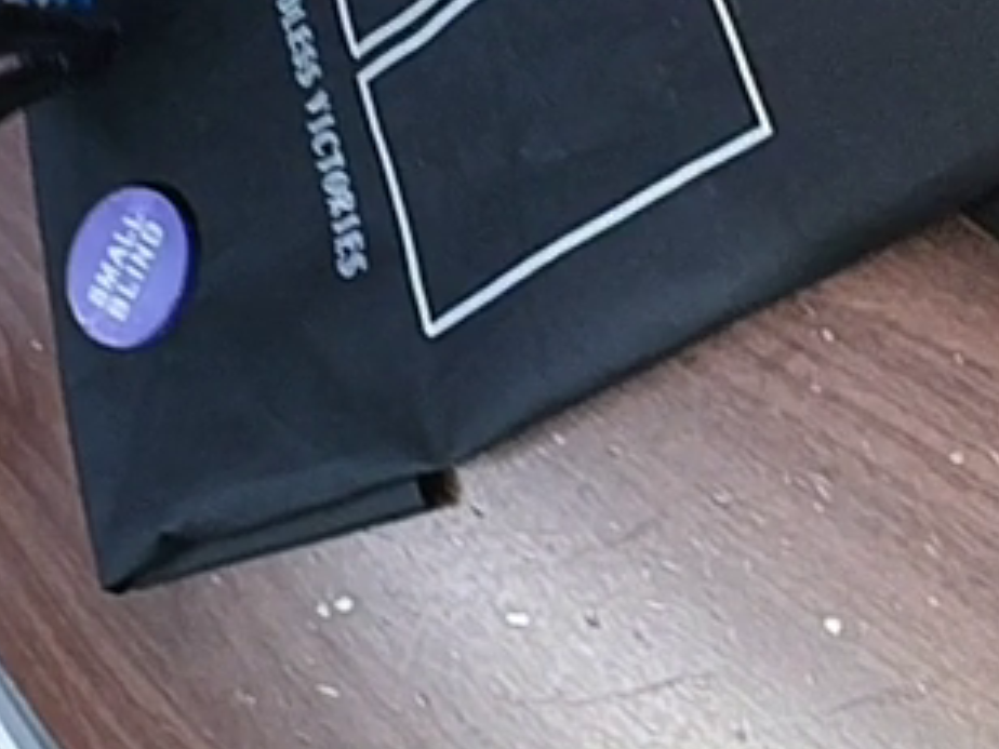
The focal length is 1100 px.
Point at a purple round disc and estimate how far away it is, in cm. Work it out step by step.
Location: (131, 251)
Opposite edges: (94, 337), (164, 198)
Apparent size = √((164 - 94)² + (337 - 198)²) = 156 px
Actual size ≈ 4.6 cm
Depth = focal length · actual size / apparent size = 1100 · 4.6 / 156 = 32.4 cm
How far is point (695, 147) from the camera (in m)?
0.20
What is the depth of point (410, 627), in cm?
25.6
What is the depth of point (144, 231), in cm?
31.7
